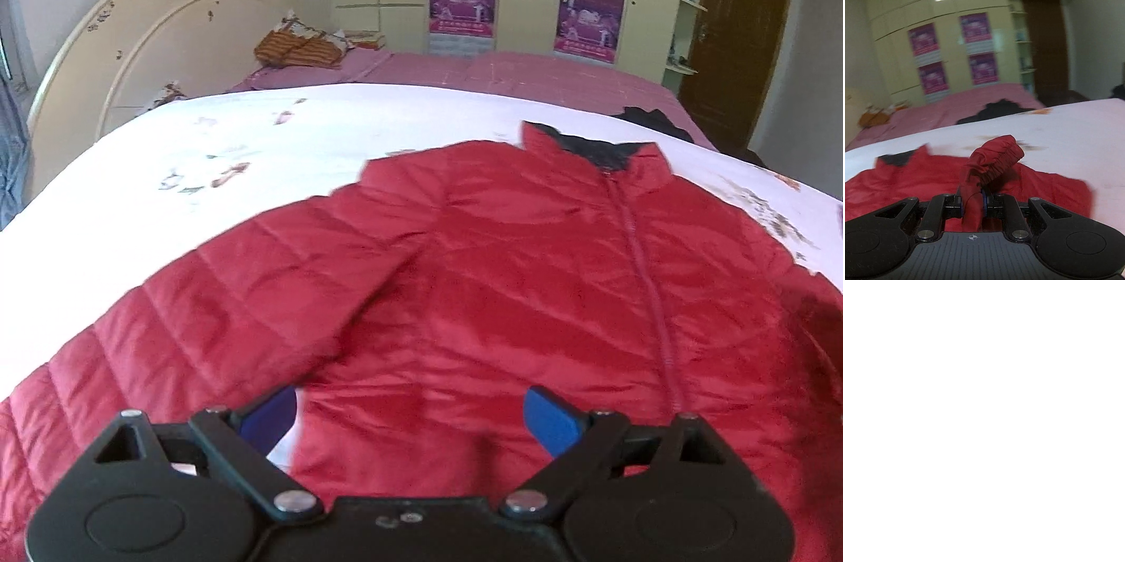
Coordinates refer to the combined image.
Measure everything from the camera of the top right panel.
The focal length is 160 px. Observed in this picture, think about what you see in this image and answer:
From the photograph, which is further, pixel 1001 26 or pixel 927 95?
pixel 927 95

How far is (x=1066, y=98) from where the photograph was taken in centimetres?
265.0

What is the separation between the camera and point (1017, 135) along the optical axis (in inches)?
17.67

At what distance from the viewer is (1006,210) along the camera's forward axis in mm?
79

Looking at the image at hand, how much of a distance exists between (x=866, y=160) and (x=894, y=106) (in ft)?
6.626

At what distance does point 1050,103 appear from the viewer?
2533mm

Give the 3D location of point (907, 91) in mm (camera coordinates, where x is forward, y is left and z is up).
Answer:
(2196, 1174, 770)

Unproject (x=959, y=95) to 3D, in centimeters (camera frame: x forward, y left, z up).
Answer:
(176.2, 28.4, 50.7)

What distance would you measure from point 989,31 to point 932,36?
2.635 ft

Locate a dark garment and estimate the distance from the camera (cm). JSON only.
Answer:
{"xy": [999, 110], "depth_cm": 104.1}

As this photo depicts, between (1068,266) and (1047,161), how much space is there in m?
0.328

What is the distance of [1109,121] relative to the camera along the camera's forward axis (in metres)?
0.430

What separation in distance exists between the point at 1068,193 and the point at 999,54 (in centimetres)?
227.4

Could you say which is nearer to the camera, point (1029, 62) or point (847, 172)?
point (847, 172)

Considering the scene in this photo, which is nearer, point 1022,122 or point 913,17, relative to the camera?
point 1022,122

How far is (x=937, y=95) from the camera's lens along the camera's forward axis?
90.45 inches

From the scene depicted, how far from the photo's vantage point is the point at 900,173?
0.354m

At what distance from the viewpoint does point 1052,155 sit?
35.6cm
